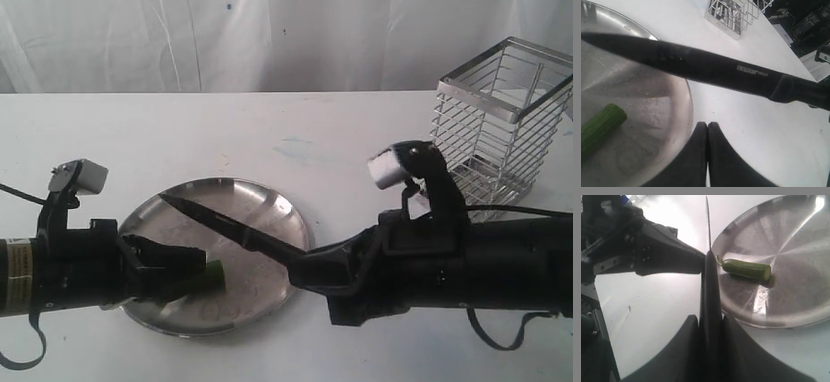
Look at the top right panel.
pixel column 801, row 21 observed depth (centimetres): 314.1
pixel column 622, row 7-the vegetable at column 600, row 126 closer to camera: vegetable at column 600, row 126
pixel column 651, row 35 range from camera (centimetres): 30.0
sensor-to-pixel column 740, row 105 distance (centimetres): 33.2
